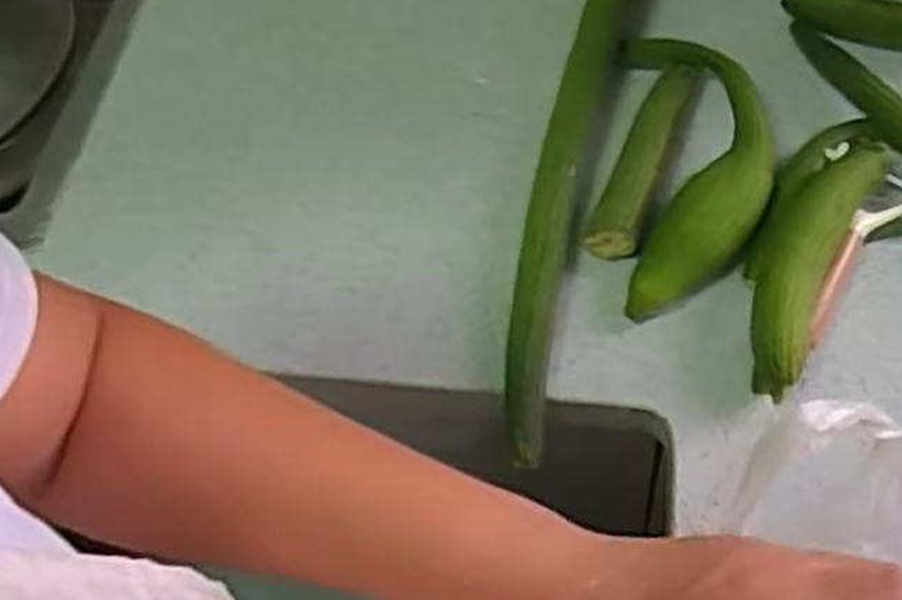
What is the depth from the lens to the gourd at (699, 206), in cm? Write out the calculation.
Opposite edges: (650, 37), (652, 318)
True size parallel to the image plane ≈ 17.9 cm
Size in the image = sqrt((652 - 650)^2 + (318 - 37)^2) = 281 px
Focal length ≈ 1010 px
Depth = focal length * true size / size in the image = 1010 * 17.9 / 281 = 64.3 cm
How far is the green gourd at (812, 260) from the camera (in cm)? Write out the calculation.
Opposite edges: (862, 143), (755, 393)
True size parallel to the image plane ≈ 16.1 cm
Size in the image = sqrt((862 - 755)^2 + (393 - 143)^2) = 272 px
Depth = focal length * true size / size in the image = 1010 * 16.1 / 272 = 59.8 cm
